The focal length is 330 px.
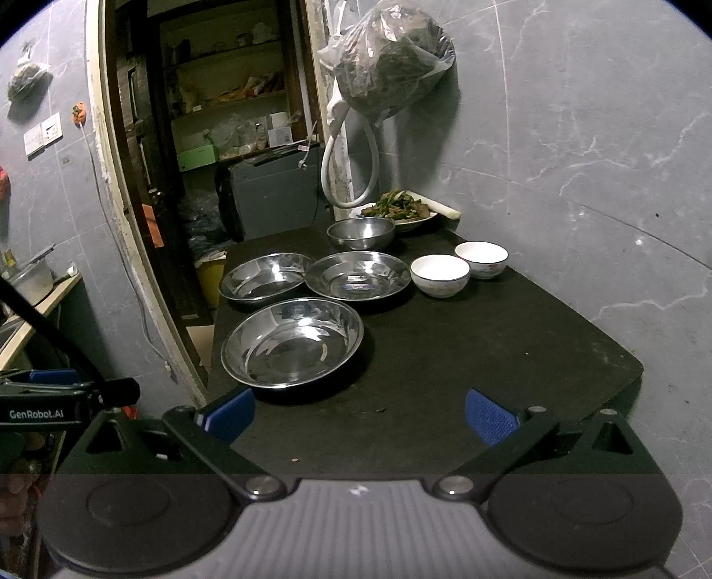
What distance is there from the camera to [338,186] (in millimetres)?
1058

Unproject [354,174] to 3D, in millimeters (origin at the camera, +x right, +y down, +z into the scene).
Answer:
(-20, -431, 1024)

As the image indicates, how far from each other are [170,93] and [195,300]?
141.5 cm

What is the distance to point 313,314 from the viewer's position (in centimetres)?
43.3

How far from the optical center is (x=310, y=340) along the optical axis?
407 mm

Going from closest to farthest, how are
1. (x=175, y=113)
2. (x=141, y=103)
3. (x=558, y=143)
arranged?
(x=558, y=143)
(x=141, y=103)
(x=175, y=113)

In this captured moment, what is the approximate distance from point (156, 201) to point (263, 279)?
1414mm

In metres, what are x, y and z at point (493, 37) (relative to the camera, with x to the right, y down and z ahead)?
(0.211, -0.429, 0.362)

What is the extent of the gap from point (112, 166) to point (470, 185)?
1040 millimetres

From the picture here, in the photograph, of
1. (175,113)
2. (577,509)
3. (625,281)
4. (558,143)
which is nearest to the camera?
(577,509)

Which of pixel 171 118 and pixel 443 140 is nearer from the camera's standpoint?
pixel 443 140

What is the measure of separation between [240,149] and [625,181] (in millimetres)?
2227

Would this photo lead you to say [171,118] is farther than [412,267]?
Yes

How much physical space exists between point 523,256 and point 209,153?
2.037m

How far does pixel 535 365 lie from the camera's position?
1.083ft

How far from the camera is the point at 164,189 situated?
4.923 feet

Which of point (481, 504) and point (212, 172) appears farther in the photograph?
point (212, 172)

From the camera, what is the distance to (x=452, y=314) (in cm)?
43.3

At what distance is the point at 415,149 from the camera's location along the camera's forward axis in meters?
0.752

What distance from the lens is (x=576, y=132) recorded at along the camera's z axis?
31.2 cm

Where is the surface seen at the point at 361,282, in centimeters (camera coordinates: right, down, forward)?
(0.1, -3.9, 53.0)

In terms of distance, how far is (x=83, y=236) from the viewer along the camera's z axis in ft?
2.631

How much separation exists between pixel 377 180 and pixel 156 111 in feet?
4.327
